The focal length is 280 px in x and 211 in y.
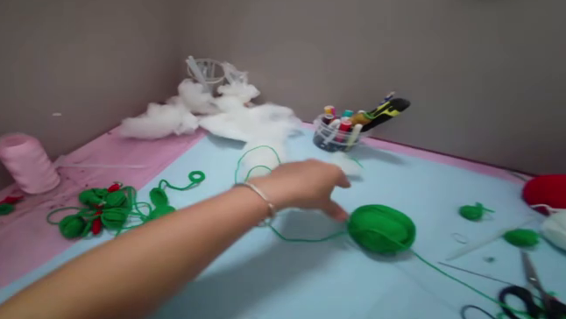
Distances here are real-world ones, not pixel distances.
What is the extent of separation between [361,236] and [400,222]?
5.0cm

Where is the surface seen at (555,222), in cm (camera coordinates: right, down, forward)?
(34.3, 10.4, 49.4)

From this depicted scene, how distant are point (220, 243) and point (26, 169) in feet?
0.954

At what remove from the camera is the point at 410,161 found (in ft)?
1.921

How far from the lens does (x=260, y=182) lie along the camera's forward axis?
10.49 inches

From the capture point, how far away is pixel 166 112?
1.450 feet

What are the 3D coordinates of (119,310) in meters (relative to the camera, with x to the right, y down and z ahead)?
(-0.101, 0.124, 0.165)

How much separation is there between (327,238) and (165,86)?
0.560 m

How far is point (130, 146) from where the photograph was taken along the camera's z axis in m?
0.452

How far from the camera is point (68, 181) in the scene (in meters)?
0.356

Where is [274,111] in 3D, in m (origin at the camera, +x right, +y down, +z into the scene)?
(-0.021, -0.129, 0.562)

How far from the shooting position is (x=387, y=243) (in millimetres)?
368

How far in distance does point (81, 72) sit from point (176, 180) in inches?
21.21

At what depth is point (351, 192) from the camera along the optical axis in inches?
19.09

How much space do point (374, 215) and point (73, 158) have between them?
454 mm

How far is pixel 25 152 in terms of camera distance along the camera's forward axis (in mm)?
269

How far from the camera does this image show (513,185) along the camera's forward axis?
0.595 m

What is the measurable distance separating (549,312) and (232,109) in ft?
1.651
